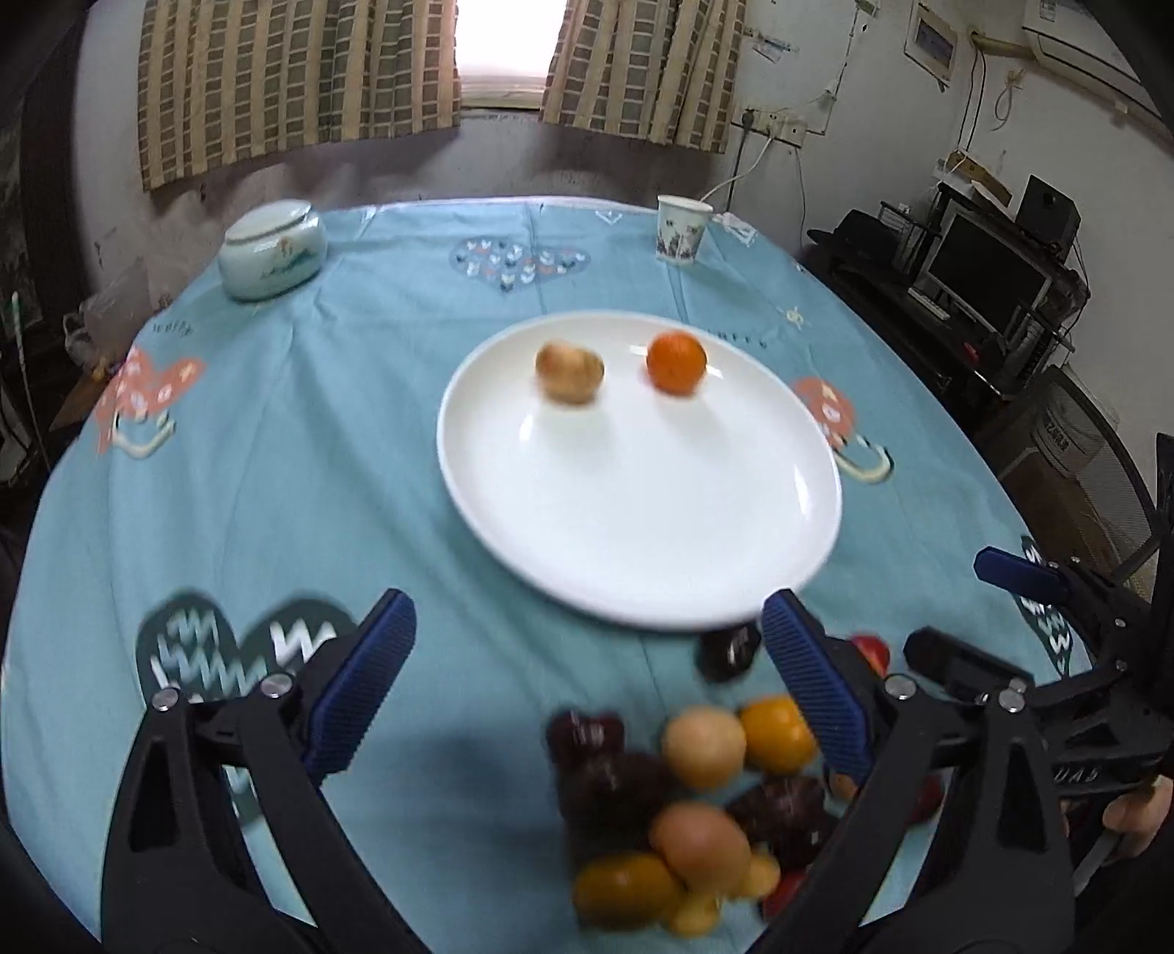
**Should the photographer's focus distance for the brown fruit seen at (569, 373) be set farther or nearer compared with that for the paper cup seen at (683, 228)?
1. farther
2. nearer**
2. nearer

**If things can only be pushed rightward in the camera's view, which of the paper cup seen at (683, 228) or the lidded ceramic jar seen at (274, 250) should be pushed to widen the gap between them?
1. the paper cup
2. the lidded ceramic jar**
1. the paper cup

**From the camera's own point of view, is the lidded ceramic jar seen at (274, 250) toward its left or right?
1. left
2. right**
1. left

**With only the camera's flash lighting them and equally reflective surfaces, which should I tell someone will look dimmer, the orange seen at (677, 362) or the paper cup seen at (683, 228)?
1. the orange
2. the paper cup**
2. the paper cup

